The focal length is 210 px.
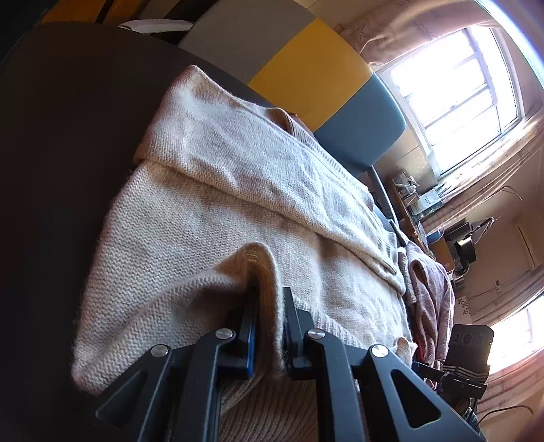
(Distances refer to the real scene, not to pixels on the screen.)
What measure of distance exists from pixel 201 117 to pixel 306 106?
775 millimetres

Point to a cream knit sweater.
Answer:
(237, 190)

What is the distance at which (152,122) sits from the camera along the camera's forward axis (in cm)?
13.3

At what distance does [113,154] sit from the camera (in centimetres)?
11.7

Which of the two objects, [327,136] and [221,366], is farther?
[327,136]

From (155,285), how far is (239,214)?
3.14 inches

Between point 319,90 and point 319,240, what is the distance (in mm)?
807

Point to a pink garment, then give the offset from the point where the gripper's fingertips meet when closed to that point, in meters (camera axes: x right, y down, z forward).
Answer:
(432,292), offset (0.412, 0.108, 0.259)

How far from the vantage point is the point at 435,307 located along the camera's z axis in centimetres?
37.5

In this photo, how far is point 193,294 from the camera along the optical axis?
0.100 metres

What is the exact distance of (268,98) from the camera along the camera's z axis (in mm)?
740

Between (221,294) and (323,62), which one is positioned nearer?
(221,294)

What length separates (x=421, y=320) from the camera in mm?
350

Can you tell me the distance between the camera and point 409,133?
40.75 inches

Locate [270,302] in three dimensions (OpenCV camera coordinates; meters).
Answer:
(0.001, 0.034, 0.101)

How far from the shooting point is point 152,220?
0.111 meters

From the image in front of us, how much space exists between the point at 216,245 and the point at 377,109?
39.72 inches

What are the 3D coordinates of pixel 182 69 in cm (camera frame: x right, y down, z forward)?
(-13.0, -25.2, 22.4)

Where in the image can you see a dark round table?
(61, 143)

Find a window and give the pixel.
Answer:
[456,78]

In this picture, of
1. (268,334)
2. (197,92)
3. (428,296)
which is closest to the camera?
(268,334)
